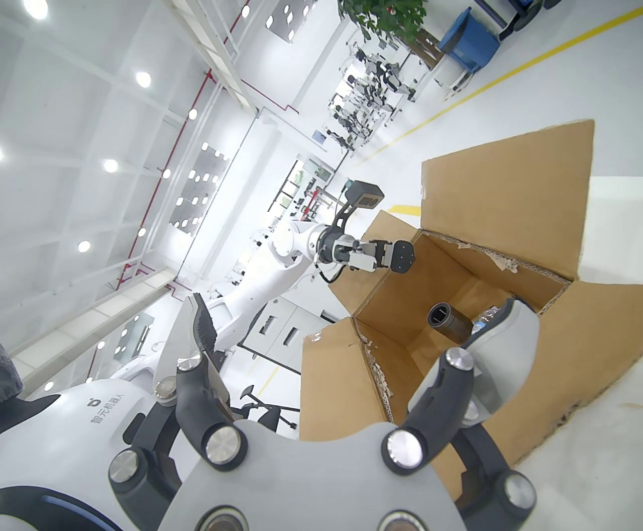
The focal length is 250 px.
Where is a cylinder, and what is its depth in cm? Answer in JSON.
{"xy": [446, 320], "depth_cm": 41.5}
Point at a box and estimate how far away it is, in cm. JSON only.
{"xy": [507, 181], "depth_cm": 23.9}
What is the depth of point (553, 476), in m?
0.245
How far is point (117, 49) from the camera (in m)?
2.871
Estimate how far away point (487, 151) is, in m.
0.258
